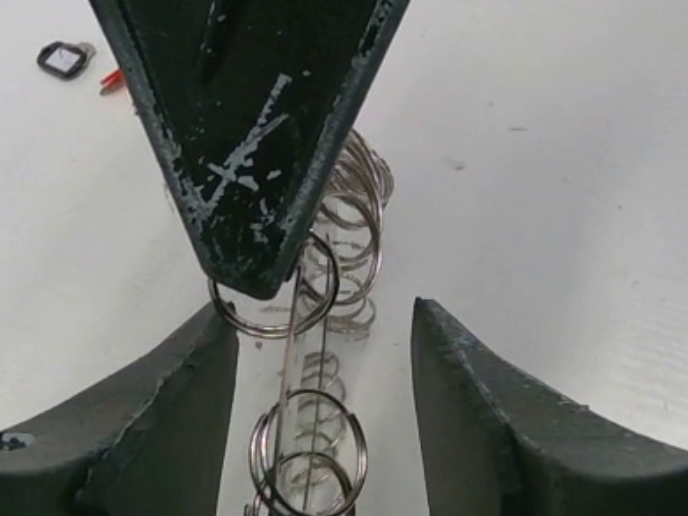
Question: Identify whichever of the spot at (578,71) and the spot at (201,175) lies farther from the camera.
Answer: The spot at (578,71)

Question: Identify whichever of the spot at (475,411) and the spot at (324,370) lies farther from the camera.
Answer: The spot at (324,370)

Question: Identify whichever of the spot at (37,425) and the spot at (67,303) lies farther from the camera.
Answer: The spot at (67,303)

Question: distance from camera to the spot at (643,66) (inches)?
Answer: 11.5 inches

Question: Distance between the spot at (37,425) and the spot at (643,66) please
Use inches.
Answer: 11.3 inches

